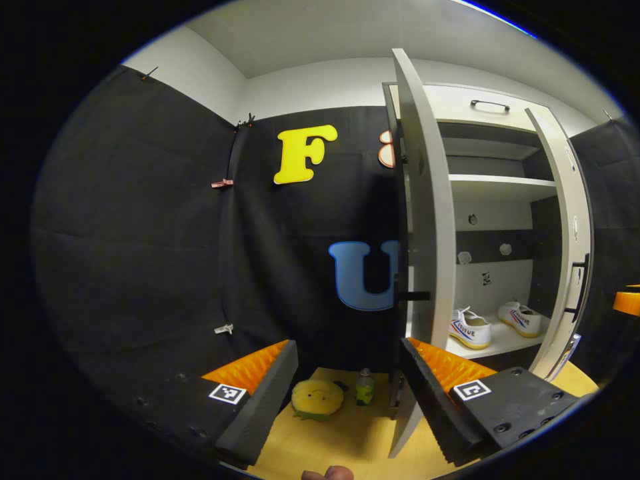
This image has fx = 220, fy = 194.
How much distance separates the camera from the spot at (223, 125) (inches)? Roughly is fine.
34

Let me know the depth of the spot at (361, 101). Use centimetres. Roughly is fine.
88

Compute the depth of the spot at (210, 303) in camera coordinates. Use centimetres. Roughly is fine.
80

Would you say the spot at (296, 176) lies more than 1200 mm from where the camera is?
no

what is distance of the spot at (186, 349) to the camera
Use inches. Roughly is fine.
24

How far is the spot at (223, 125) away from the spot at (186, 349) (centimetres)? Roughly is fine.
115

